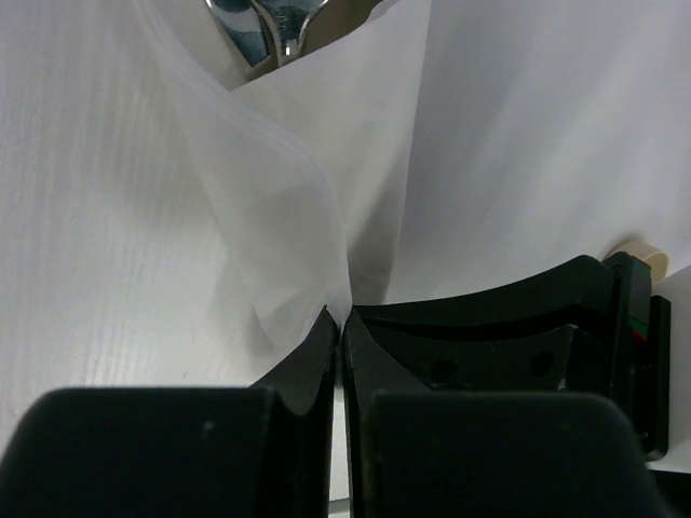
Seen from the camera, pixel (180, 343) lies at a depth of 7.2 inches.
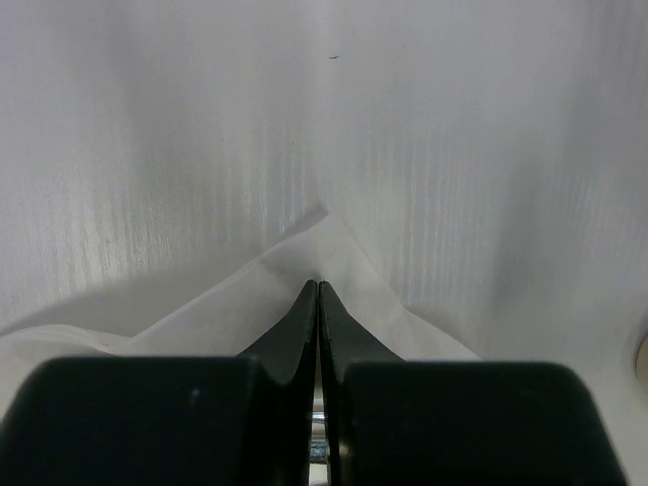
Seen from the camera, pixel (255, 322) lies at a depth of 6.0 inches.
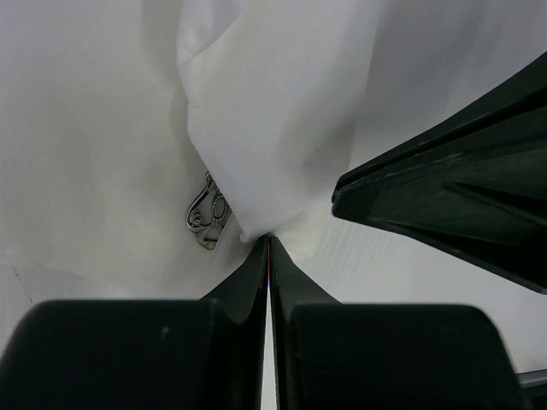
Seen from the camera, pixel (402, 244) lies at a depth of 8.0 inches.
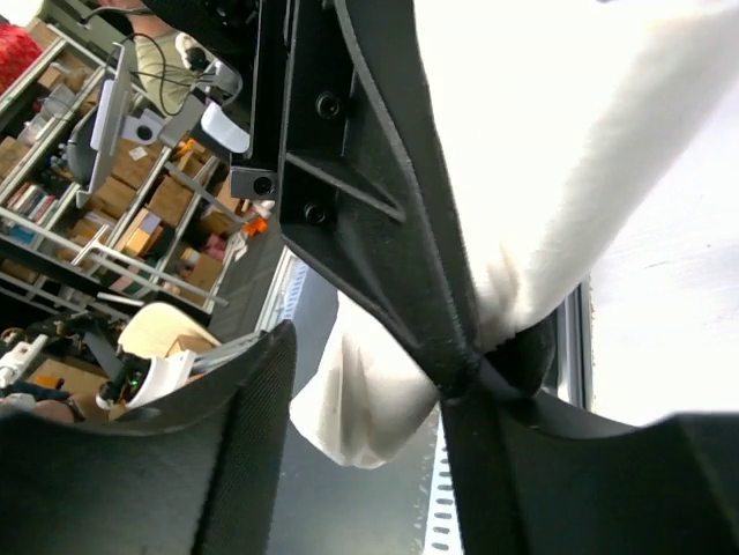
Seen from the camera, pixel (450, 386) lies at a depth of 3.7 inches.
